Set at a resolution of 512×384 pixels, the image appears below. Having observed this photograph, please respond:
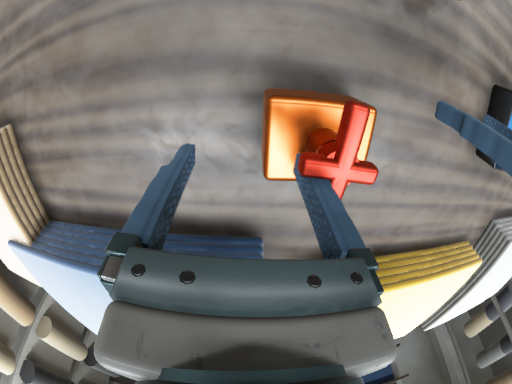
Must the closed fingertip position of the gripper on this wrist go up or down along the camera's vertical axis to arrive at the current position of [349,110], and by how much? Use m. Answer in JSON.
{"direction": "up", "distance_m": 0.019}

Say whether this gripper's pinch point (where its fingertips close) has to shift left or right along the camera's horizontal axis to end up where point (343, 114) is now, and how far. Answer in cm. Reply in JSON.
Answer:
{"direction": "right", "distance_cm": 6.0}

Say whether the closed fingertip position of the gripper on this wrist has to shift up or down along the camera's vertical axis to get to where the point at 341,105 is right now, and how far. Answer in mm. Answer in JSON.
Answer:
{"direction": "up", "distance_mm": 40}

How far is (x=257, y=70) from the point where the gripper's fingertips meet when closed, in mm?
94

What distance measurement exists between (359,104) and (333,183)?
0.052 metres

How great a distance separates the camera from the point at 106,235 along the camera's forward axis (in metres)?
0.283

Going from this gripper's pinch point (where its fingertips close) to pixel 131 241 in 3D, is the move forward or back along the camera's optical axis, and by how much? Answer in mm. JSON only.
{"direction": "back", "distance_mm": 96}

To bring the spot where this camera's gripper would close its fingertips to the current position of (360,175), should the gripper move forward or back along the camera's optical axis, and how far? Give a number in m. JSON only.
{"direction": "back", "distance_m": 0.039}

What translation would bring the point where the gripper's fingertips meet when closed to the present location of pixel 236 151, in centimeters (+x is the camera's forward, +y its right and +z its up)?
(6.9, -1.3, 1.8)

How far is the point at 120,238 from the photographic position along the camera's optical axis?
0.070 m

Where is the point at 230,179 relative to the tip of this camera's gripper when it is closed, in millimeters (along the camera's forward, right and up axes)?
(89, -22, -12)

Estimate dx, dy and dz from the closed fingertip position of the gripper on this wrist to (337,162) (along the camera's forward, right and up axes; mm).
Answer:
(-42, 58, -9)

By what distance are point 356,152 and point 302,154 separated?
34 mm

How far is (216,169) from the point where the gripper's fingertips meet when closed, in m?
0.090

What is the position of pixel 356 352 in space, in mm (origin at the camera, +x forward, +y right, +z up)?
(39, 25, -40)

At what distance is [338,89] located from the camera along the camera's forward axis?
0.194 metres

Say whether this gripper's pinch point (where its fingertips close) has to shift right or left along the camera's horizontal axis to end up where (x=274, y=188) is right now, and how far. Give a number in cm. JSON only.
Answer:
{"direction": "right", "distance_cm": 3.1}

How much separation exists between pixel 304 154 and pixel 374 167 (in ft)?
0.161

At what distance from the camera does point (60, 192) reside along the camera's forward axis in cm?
26.3

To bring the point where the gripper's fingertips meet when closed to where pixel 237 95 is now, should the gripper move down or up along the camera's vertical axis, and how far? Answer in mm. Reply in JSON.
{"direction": "up", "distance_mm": 70}
